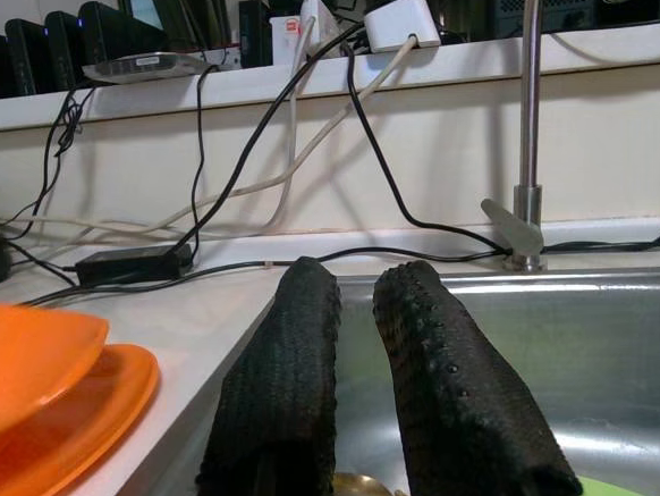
Relative to the camera, point [464, 314] sits at a depth of 0.078 metres.
Relative to the camera, point [128, 77] sits at a depth of 0.522 metres.
Relative to the camera, point [13, 201] sits at a depth of 0.641 metres.
Relative to the camera, point [152, 423] sits at a depth of 0.282 metres.
Relative to the camera, point [607, 386] sits at a depth of 0.455 metres.
